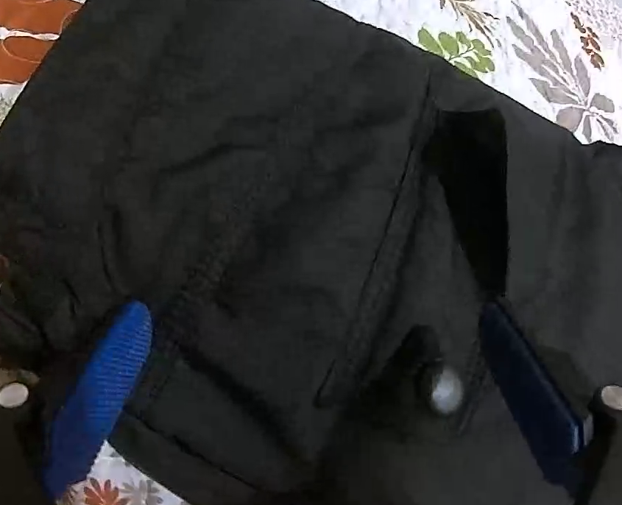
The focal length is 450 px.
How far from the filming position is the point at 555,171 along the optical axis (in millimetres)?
201

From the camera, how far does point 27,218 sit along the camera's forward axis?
96 millimetres

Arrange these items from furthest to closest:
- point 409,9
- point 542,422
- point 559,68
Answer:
point 559,68 > point 409,9 > point 542,422

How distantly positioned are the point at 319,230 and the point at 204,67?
0.061 meters

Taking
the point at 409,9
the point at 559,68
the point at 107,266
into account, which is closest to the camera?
the point at 107,266

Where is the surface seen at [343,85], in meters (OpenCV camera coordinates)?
(0.011, -0.057, 0.150)

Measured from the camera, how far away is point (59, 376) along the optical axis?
0.075 metres

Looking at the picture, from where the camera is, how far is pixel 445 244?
145 mm

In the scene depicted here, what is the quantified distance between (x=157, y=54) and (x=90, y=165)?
0.142 feet

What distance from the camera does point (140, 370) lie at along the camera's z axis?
10.2 centimetres

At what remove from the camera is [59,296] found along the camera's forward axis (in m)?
0.097

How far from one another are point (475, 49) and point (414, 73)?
0.188 m

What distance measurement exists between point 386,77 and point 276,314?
100 mm

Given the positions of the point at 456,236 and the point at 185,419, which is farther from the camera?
the point at 456,236

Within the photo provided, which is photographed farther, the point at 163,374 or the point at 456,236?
the point at 456,236

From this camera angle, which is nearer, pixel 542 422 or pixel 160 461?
pixel 542 422

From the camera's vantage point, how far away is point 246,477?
0.108m

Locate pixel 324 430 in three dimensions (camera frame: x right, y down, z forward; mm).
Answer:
(3, 46, 112)

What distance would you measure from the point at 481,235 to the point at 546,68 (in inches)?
12.55

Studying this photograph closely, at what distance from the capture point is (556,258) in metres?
0.183

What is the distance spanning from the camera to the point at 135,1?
12.5 cm

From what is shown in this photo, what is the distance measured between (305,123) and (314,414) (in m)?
0.086

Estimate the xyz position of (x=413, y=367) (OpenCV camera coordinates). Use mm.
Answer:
(29, 34, 127)
